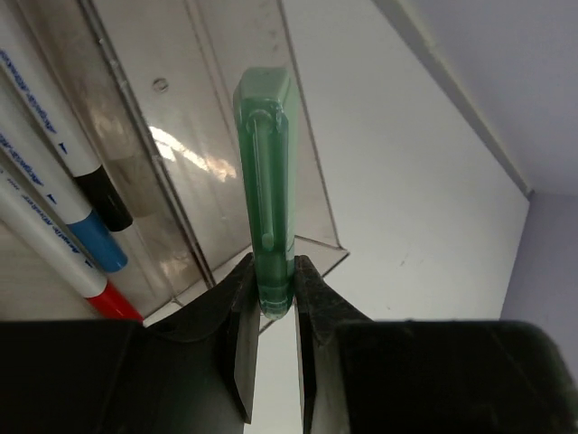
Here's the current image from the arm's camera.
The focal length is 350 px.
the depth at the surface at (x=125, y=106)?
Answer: 16.2cm
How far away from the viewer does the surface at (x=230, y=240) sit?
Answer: 22.1cm
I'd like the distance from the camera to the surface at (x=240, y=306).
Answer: 8.9cm
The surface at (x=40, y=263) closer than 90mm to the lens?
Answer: no
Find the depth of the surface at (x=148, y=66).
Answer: 16.6cm
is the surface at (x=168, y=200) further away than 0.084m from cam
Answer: yes
